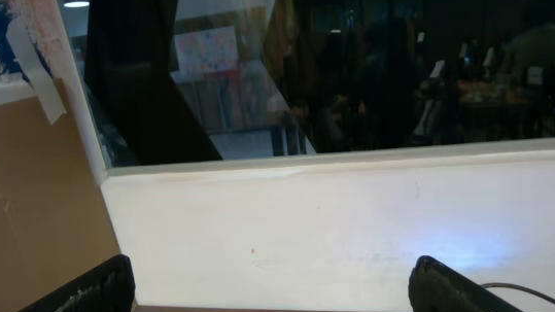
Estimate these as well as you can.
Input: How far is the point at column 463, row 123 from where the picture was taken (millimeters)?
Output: The estimated depth of the point at column 463, row 123 from the camera is 643 millimeters.
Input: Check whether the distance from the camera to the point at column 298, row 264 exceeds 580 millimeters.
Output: Yep
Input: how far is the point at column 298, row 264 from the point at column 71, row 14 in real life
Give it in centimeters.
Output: The distance from the point at column 71, row 14 to the point at column 298, row 264 is 74.4 centimeters.
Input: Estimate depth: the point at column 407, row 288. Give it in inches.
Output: The point at column 407, row 288 is at a depth of 28.9 inches.
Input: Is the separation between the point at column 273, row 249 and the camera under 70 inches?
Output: Yep
